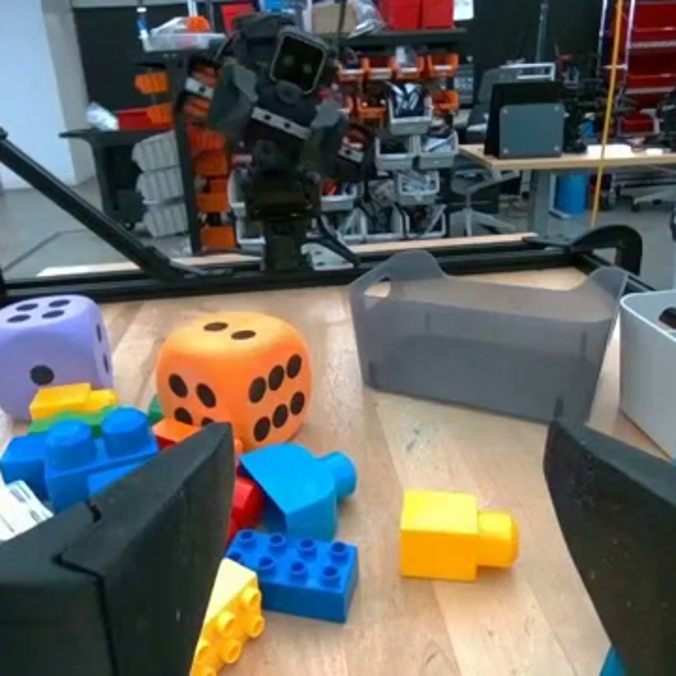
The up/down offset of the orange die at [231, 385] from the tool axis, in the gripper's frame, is 10 cm down.
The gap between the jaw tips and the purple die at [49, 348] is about 40 cm.
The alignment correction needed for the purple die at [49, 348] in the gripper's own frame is 22 cm left and 11 cm down.
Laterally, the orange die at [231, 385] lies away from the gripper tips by 7 cm left.
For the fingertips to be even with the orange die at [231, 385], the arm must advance 25 cm.
